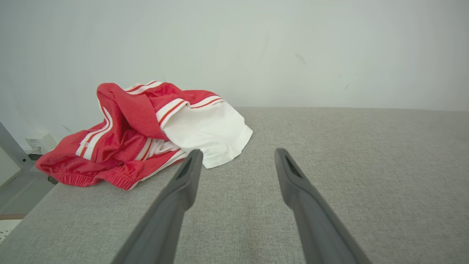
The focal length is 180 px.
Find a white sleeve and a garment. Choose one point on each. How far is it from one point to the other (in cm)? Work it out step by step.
White sleeve: at (207, 128), depth ≈ 28.2 cm
Garment: at (165, 121), depth ≈ 23.2 cm
Offset across the image ≈ 4.8 cm
Depth offset = 28.2 − 23.2 = 5.0 cm
Distance = √(offset across the image² + depth offset²) = √(4.8² + 5.0²) = 6.9 cm
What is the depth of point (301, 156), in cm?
25.5
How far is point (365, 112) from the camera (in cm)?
37.5
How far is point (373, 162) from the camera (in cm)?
23.8
